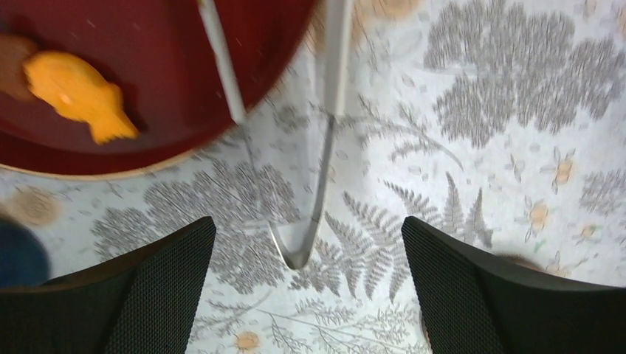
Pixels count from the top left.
For alignment with the brown star biscuit near (x=18, y=48), the direction of travel is left.
The lateral shift required before the jaws line up with the dark red plate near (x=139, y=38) is 4.0 inches to the left.
The camera sees the brown star biscuit near (x=18, y=48) at a depth of 6.8 inches.
The dark red plate is at a depth of 7.3 inches.
